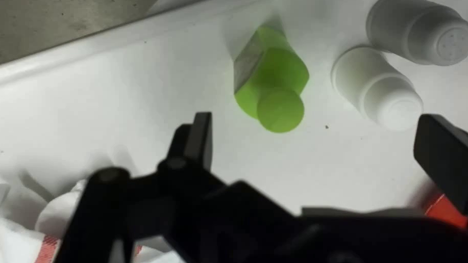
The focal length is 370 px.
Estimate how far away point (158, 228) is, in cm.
11.6
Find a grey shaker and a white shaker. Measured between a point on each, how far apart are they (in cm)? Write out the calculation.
Grey shaker: at (420, 29), depth ~ 21.4 cm
White shaker: at (376, 87), depth ~ 22.5 cm
Difference across the image ~ 3.9 cm
Depth difference = 22.5 - 21.4 = 1.1 cm
Distance = sqrt(difference across the image**2 + depth difference**2) = sqrt(3.9**2 + 1.1**2) = 4.1 cm
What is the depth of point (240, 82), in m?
0.200
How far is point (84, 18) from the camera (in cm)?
102.8
